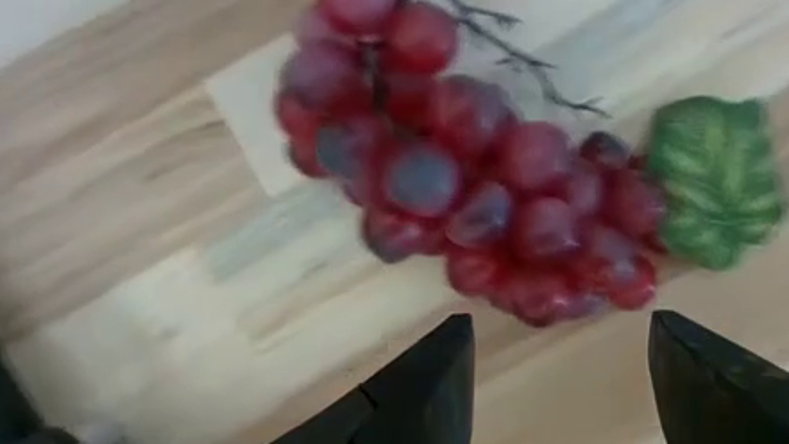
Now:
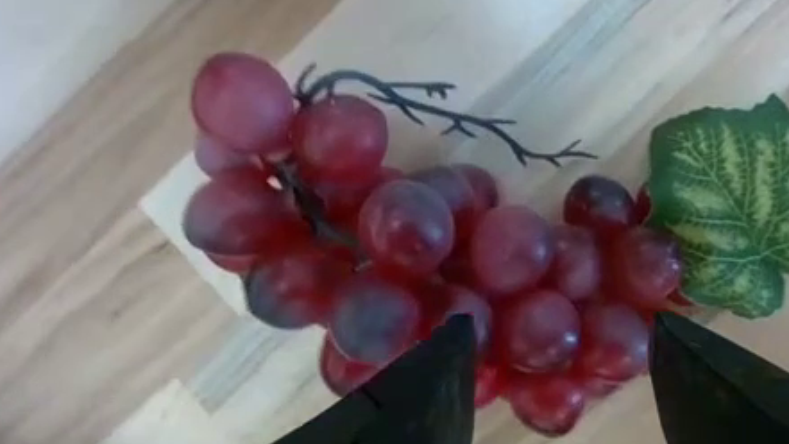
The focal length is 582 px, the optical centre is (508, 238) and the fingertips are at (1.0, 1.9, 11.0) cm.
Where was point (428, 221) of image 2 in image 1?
[483, 112]
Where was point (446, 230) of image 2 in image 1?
[493, 125]
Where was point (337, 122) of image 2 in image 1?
[425, 23]
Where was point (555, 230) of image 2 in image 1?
[570, 156]
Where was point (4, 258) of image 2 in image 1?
[66, 104]
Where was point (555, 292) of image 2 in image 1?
[563, 203]
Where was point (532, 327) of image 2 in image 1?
[540, 223]
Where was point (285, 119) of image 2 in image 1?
[385, 10]
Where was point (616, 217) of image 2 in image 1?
[618, 163]
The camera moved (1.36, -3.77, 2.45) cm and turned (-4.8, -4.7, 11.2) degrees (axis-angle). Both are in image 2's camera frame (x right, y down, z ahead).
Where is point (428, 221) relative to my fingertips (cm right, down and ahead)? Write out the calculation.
In image 1: (483, 112)
Lens distortion: small
Without the rotation = (483, 112) rotated by (4.8, 4.7, -11.2) degrees = (501, 63)
Disparity in y = 63 - 221 = -158 px
Pixels from centre = 63 - 238 = -175 px
Depth = (focal length * move down - pixels from centre * move ahead) / disparity = (582 * (-3.77) - (-175) * 2.45) / (-158) = (-2194.14 - (-428.75)) / (-158) = -1765.39 / (-158) = 11.2 cm
Right of the camera = (x - centre x) * depth / focal length = (428 - 508) * 11.2 / 582 = -1.5 cm
Down from the camera = (y - centre y) * depth / focal length = (221 - 238) * 11.2 / 582 = -0.3 cm
From the fingertips = (right, down, depth) - fingertips = (-1.5, -0.3, 11.2) - (1.0, 1.9, 11.0) = (-2.5, -2.2, 0.2) cm
Between the fingers? no
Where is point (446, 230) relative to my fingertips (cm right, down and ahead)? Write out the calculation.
In image 1: (493, 125)
Lens distortion: small
Without the rotation = (493, 125) rotated by (4.8, 4.7, -11.2) degrees = (514, 74)
Disparity in y = 74 - 230 = -156 px
Pixels from centre = 74 - 238 = -164 px
Depth = (focal length * move down - pixels from centre * move ahead) / disparity = (582 * (-3.77) - (-164) * 2.45) / (-156) = (-2194.14 - (-401.8)) / (-156) = -1792.34 / (-156) = 11.5 cm
Right of the camera = (x - centre x) * depth / focal length = (446 - 508) * 11.5 / 582 = -1.2 cm
Down from the camera = (y - centre y) * depth / focal length = (230 - 238) * 11.5 / 582 = -0.2 cm
From the fingertips = (right, down, depth) - fingertips = (-1.2, -0.2, 11.5) - (1.0, 1.9, 11.0) = (-2.2, -2.1, 0.5) cm
Between the fingers? maybe
